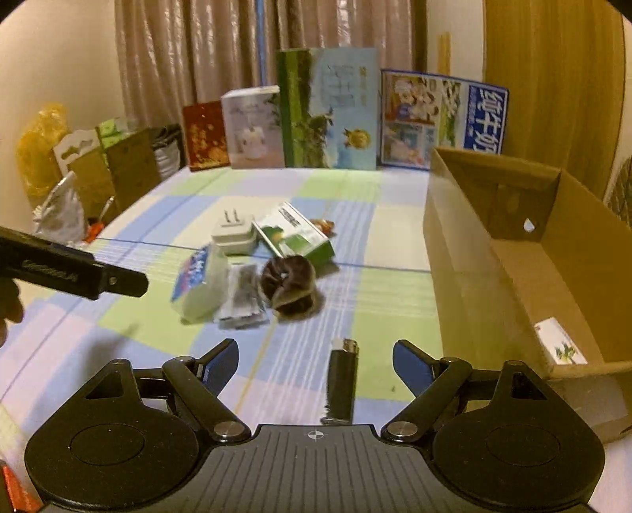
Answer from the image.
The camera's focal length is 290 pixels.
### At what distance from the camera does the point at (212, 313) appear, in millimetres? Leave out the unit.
295

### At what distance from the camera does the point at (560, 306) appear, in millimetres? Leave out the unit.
267

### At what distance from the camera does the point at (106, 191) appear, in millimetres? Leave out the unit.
959

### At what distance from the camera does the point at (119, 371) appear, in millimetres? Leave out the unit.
70

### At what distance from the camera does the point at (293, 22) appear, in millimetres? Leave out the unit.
1050

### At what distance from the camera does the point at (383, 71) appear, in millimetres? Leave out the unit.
487

